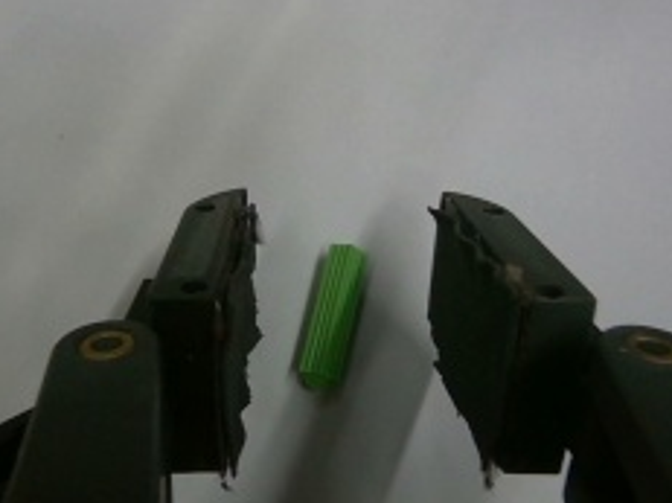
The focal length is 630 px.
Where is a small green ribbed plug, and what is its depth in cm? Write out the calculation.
Position in the image: (333, 315)
Endpoints: (318, 386), (347, 244)
Span in pixels = √((347 − 318)² + (386 − 244)²) = 145 px
Real span ≈ 2.6 cm
Distance from the camera = focal length × real span ÷ span in pixels = 630 × 2.6 ÷ 145 = 11.3 cm
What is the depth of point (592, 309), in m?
0.069
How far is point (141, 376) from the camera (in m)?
0.063
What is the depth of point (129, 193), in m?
0.120
